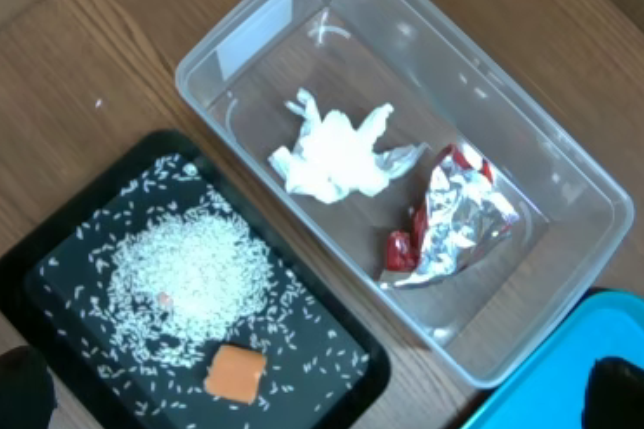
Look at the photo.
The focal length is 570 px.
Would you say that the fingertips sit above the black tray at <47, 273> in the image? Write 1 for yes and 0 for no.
0.
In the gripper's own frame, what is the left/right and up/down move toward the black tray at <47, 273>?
Left: 21.8 centimeters, then down: 19.5 centimeters.
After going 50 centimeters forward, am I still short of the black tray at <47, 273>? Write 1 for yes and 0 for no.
0
